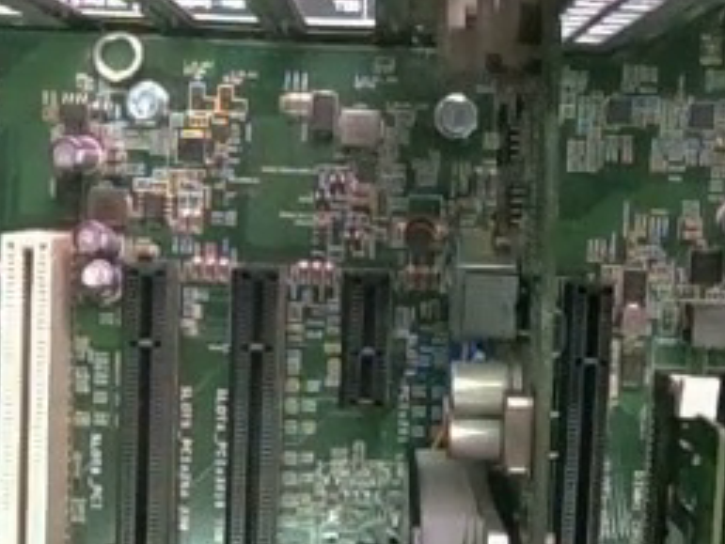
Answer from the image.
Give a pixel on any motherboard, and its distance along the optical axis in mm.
(351, 209), 211 mm

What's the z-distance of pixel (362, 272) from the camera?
Around 210 mm.

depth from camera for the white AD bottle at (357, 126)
I can't answer that: there isn't a white AD bottle in the photo.

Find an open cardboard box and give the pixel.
No open cardboard box in view, so I can't say.

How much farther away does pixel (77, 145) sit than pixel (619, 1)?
Approximately 55 mm.

